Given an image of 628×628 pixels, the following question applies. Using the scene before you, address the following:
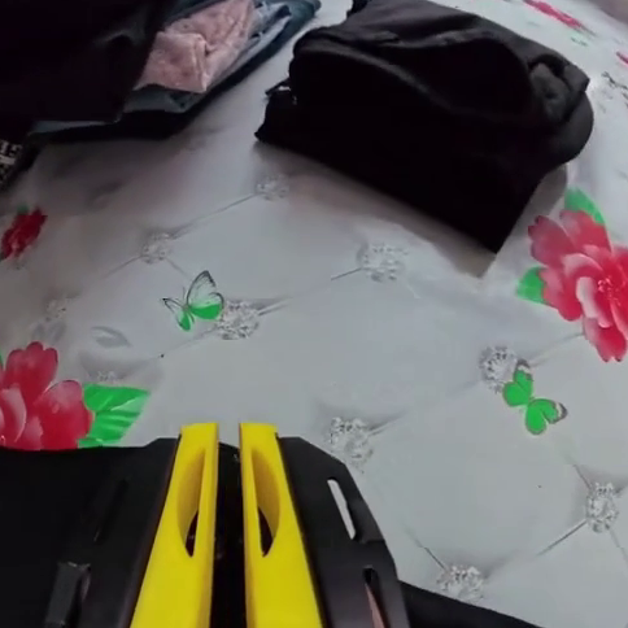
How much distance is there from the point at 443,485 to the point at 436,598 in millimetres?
66

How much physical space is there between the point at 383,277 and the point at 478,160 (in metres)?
0.109

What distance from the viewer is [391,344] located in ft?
0.794

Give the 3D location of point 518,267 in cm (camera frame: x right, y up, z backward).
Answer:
(15.4, 4.3, -26.6)

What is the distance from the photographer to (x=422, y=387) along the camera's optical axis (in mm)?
228

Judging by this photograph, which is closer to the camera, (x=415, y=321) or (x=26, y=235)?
(x=415, y=321)

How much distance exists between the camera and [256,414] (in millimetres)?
223

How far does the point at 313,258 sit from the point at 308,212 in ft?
0.151

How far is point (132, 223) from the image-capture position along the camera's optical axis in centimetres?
31.8

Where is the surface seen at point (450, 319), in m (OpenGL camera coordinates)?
(0.092, 0.000, -0.248)

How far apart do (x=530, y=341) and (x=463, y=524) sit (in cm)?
12.9

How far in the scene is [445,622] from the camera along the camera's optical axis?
0.137 m

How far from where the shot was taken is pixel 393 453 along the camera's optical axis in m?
0.209

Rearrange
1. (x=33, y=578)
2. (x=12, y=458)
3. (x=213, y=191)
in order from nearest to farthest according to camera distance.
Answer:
(x=33, y=578) < (x=12, y=458) < (x=213, y=191)

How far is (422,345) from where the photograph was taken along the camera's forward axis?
24.0 centimetres

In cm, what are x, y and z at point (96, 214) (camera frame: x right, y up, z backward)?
(-21.0, 11.6, -33.4)

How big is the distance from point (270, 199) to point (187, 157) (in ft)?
0.374

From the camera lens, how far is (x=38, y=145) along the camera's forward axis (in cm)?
41.9

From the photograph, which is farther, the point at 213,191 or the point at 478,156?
the point at 213,191

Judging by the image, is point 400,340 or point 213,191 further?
point 213,191

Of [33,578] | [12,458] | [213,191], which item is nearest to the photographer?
[33,578]

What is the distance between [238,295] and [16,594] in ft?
0.985

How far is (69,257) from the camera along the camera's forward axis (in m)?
0.313
